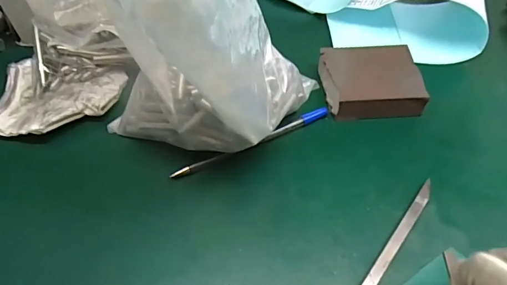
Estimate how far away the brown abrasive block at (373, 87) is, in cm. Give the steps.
Edge pixels: (322, 84), (423, 80)
Actual span across the line of sight: about 9.0 cm
Apparent span = sqrt((423 - 322)^2 + (84 - 80)^2) = 101 px
Focal length: about 400 px
Distance = focal length * actual span / apparent span = 400 * 9.0 / 101 = 35.6 cm
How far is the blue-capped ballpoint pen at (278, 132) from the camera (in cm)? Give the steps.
Edge pixels: (172, 178), (327, 109)
Actual span across the line of sight: about 14.0 cm
Apparent span = sqrt((327 - 172)^2 + (178 - 109)^2) = 170 px
Distance = focal length * actual span / apparent span = 400 * 14.0 / 170 = 32.9 cm
